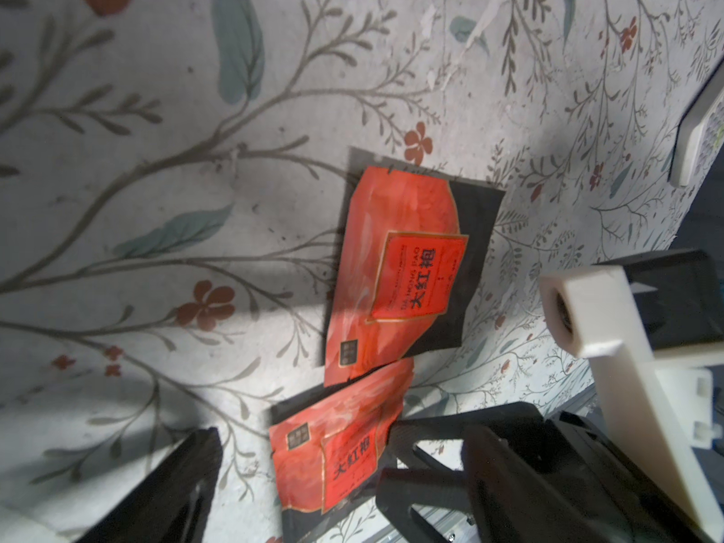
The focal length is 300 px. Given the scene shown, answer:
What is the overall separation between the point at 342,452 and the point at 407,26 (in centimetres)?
16.2

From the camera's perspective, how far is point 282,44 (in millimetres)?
73

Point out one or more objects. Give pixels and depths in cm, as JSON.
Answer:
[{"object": "table", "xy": [92, 188], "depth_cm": 6.0}]

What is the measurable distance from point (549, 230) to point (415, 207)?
5.34 inches

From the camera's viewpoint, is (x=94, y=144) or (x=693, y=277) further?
(x=693, y=277)

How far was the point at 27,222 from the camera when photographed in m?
0.055

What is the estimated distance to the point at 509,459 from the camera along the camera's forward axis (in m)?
0.080

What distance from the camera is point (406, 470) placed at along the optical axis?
5.37 inches

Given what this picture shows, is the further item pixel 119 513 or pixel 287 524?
pixel 287 524

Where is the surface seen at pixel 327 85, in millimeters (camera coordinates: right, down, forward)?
(-10, -48, 84)

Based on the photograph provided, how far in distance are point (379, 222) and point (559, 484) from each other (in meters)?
0.114

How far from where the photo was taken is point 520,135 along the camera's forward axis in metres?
0.149

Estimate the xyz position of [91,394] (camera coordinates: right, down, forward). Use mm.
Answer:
(-70, 30, 73)

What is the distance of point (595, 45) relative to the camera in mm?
162

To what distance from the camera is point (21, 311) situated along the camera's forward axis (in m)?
0.059

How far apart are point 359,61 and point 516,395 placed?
0.302 m

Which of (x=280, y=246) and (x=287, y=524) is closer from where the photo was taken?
(x=280, y=246)

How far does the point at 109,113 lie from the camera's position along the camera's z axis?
5.8 centimetres
